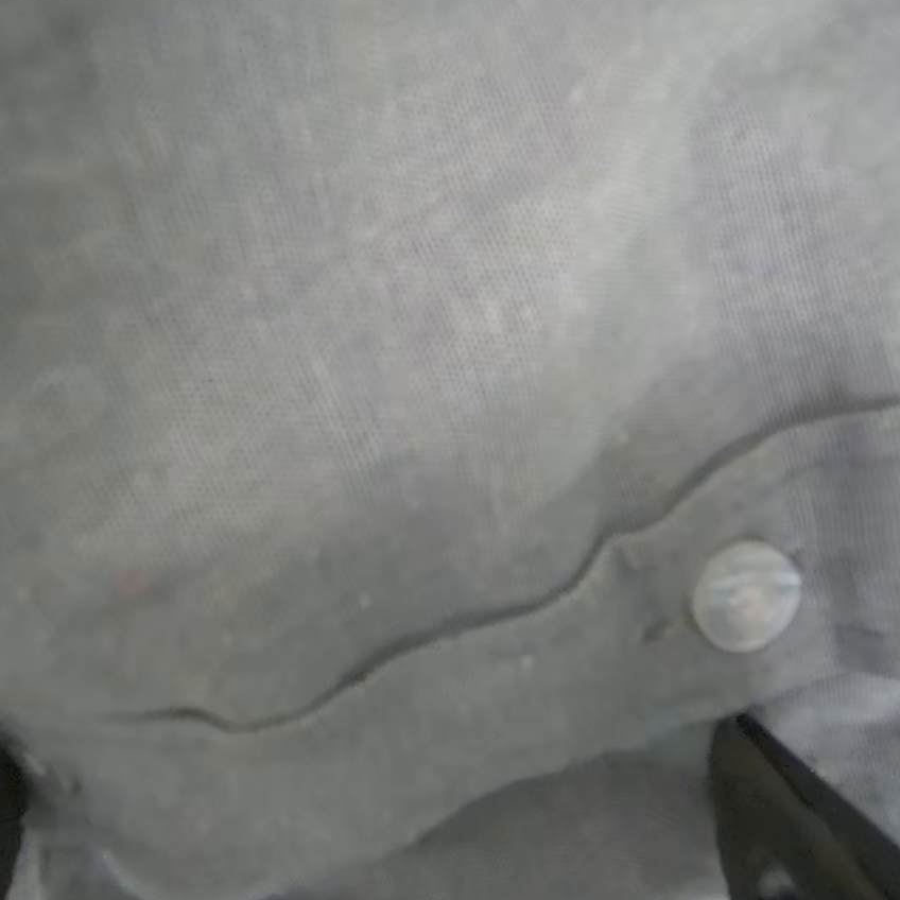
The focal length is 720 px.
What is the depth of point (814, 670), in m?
0.079
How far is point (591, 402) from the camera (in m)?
0.074
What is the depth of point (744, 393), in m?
0.075
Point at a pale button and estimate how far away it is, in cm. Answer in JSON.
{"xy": [747, 593], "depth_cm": 7.8}
